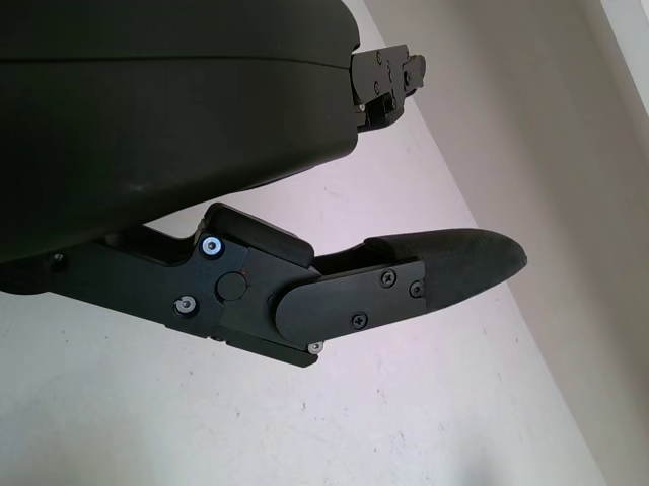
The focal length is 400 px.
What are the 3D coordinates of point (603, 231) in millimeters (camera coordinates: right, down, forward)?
(334, -10, 470)

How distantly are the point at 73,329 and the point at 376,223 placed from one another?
237 mm

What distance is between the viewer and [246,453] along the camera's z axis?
0.169 meters

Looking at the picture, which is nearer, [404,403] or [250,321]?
[250,321]

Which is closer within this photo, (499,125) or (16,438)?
(16,438)

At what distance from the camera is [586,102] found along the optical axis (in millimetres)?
424

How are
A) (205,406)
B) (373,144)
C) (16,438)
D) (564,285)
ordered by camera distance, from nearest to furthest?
1. (16,438)
2. (205,406)
3. (373,144)
4. (564,285)

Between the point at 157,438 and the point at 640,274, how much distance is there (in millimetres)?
550

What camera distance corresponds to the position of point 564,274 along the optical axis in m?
0.510

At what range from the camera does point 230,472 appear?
161 mm

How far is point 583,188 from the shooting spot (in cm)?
46.1

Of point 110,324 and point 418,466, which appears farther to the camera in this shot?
point 418,466

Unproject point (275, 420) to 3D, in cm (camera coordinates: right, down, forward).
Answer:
(-2.3, 8.5, 18.6)

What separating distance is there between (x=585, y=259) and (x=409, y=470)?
381 mm

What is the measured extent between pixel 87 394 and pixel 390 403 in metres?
0.187

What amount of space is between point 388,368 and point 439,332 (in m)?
0.091

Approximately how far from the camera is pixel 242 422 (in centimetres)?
17.2

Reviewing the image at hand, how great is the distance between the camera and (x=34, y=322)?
0.415 ft

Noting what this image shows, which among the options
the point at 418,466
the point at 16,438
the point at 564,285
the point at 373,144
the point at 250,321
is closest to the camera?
the point at 250,321

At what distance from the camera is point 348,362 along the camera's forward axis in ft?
0.786

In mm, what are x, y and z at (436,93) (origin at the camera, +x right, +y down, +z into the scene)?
(138, -179, 487)

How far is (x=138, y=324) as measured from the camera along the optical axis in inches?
5.95

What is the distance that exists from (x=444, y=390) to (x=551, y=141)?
0.319 m
